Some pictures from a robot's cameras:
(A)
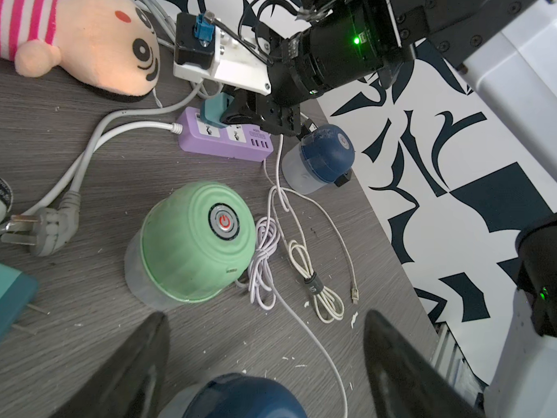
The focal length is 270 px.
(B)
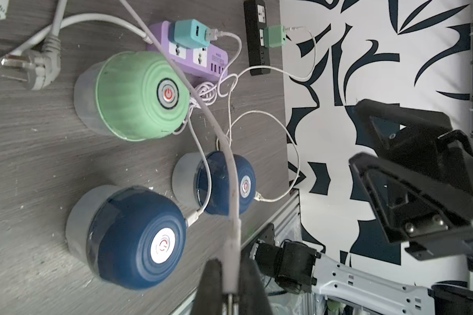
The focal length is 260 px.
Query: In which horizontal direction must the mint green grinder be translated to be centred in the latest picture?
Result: right
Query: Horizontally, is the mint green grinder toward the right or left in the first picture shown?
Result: left
